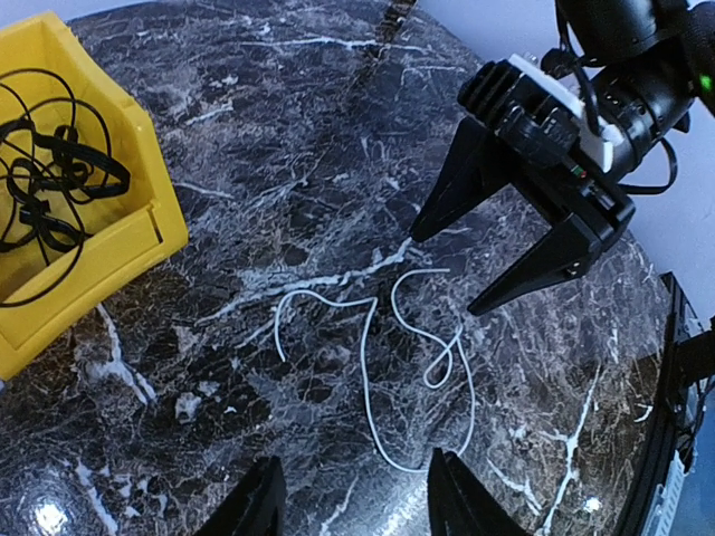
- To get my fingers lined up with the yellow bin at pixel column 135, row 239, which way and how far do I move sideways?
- Left: 103 mm
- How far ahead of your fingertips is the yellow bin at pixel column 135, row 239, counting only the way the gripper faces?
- Approx. 90 mm
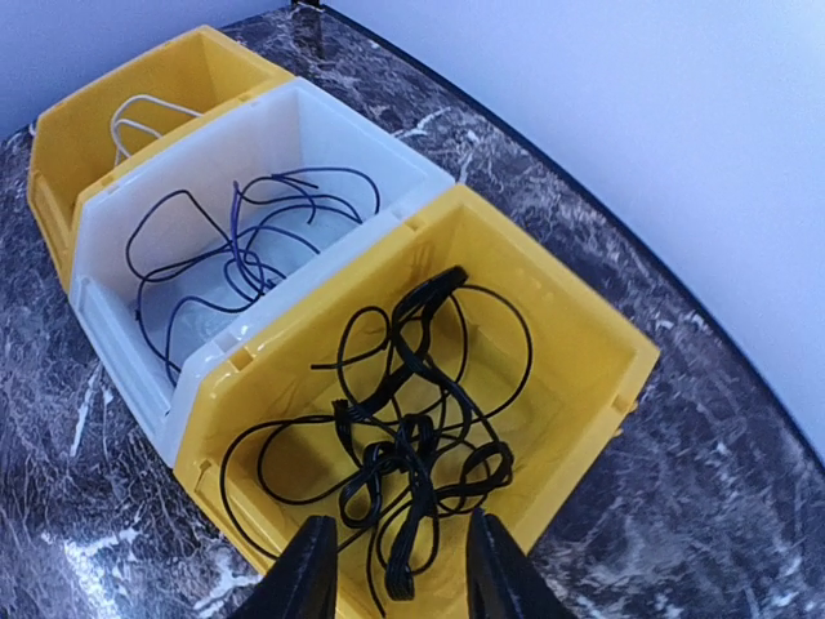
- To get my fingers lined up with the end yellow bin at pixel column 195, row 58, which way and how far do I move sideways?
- Left: 155 mm
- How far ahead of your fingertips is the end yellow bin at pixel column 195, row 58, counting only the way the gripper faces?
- Approx. 263 mm
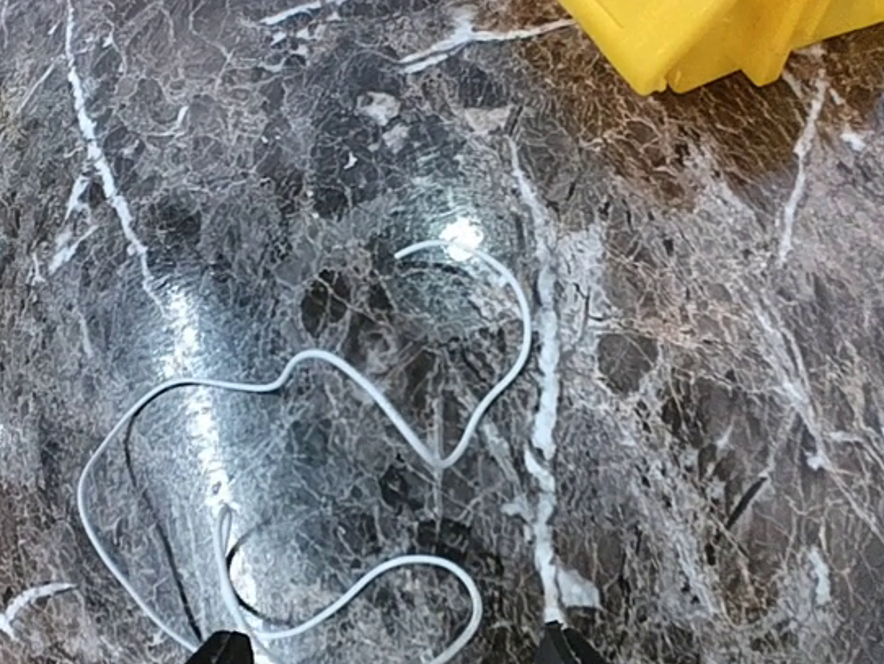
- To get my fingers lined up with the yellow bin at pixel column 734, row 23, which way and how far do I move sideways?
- Right: 89 mm
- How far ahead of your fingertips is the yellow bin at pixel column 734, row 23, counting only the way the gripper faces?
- Approx. 75 mm
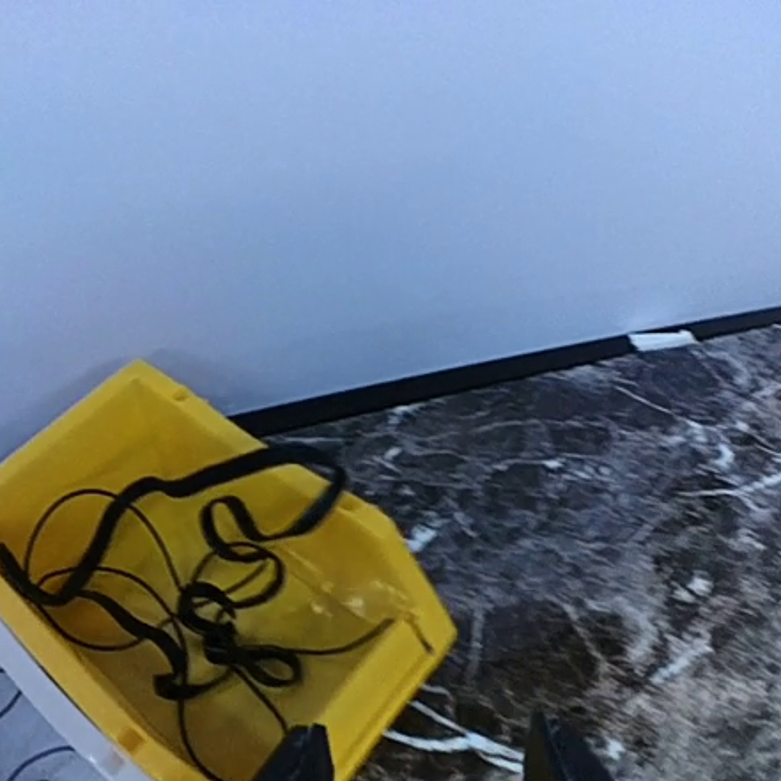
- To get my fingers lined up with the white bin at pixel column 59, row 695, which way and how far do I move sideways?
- Left: 116 mm
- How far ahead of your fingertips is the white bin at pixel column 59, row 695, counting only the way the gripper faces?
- Approx. 46 mm
